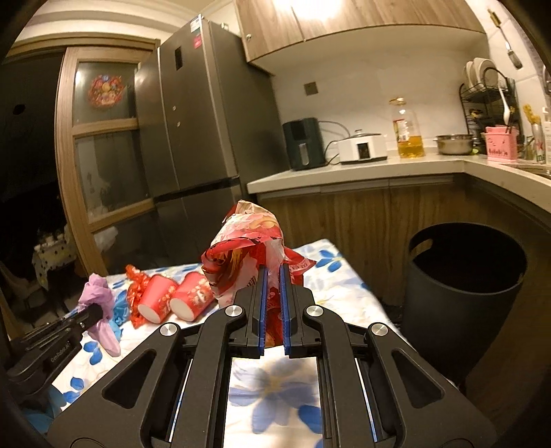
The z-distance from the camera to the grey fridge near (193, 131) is 35.2 in.
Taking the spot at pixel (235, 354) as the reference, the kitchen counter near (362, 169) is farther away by 26.9 in.
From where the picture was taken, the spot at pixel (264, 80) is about 47.7 in away.
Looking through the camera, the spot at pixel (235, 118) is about 36.6 in away.
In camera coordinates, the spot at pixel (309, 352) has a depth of 2.6 in.
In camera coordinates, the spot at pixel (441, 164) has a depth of 23.0 in.
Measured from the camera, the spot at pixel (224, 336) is 2.5 in away.
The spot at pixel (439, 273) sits 12.4 in from the camera.
